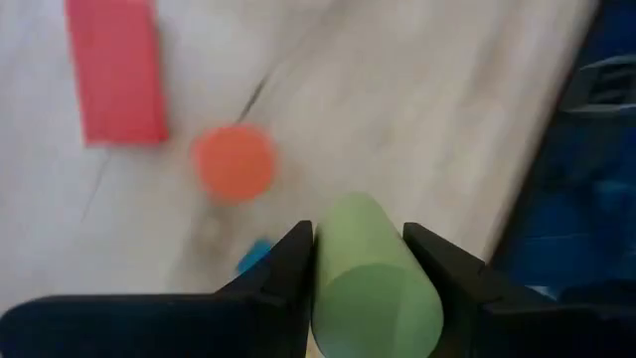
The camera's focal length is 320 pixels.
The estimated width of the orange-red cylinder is 30 mm.
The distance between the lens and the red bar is 128 mm.
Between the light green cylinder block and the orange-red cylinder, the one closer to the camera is the light green cylinder block.
